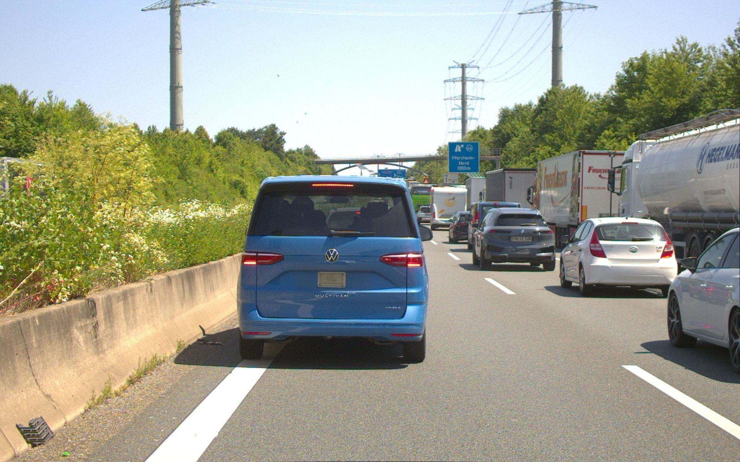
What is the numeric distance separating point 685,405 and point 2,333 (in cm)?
542

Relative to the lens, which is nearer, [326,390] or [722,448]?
[722,448]

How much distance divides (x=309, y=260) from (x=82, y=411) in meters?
3.63

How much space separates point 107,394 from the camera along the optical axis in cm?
1013

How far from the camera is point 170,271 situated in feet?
47.0

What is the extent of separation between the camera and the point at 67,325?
9.68 m

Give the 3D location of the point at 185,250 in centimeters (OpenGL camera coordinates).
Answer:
(-211, -28, -1533)

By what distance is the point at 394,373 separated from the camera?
12.5 m

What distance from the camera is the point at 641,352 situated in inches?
578

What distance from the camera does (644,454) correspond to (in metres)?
8.41

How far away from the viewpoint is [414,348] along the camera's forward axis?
13.3m

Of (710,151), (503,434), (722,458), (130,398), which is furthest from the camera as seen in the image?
(710,151)

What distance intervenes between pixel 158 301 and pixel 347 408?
363 cm

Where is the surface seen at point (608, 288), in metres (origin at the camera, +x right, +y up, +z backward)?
(4.48, -1.15, -24.52)

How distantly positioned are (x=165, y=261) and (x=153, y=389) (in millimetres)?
2679

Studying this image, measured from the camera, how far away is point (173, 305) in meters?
14.1

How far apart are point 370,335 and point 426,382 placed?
83cm

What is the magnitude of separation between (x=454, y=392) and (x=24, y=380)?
13.3 feet

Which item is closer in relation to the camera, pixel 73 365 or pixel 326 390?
pixel 73 365

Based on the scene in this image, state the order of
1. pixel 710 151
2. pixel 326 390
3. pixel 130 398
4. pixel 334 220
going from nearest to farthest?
pixel 130 398
pixel 326 390
pixel 334 220
pixel 710 151

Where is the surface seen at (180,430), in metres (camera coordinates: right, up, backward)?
(-1.29, -1.40, -9.10)

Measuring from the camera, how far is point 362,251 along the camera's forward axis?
12.6 metres

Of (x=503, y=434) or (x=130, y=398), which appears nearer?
(x=503, y=434)
